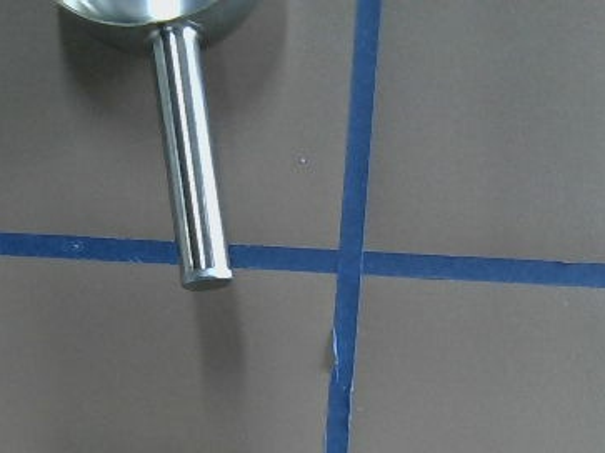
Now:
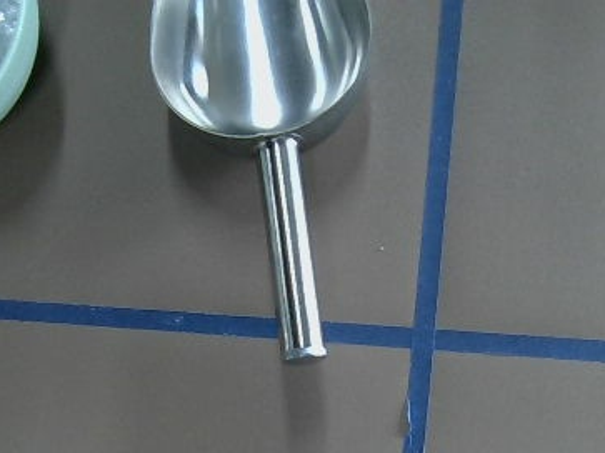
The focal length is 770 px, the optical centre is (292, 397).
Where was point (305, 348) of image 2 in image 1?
[207, 270]
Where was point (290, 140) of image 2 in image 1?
[188, 29]
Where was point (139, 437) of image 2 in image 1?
[38, 377]
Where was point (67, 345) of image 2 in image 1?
out of view
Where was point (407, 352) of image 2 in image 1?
[332, 277]
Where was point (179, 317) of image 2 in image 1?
[78, 242]
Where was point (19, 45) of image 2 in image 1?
out of view
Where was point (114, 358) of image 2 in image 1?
[7, 290]
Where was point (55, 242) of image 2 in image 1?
out of view
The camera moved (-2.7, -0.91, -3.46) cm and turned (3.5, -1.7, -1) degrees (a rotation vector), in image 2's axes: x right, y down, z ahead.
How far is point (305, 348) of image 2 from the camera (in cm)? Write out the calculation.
Match in image 1: (207, 270)
Lens distortion: small
Corrected for the turn = (207, 270) rotated by (-3.5, 1.7, 1) degrees = (232, 317)
Disparity in x = 232 - 305 = -73 px
Pixels from centre = 232 - 292 = -60 px
Depth = (focal length * move right - pixels from centre * move ahead) / disparity = (770 * (-2.7) - (-60) * (-3.46)) / (-73) = (-2079 - 207.6) / (-73) = -2286.6 / (-73) = 31.3 cm
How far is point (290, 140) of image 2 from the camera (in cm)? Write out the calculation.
Match in image 1: (188, 29)
Lens distortion: small
Corrected for the turn = (188, 29) rotated by (-3.5, 1.7, 1) degrees = (219, 85)
Disparity in x = 219 - 290 = -71 px
Pixels from centre = 219 - 292 = -73 px
Depth = (focal length * move right - pixels from centre * move ahead) / disparity = (770 * (-2.7) - (-73) * (-3.46)) / (-71) = (-2079 - 252.58) / (-71) = -2331.58 / (-71) = 32.8 cm
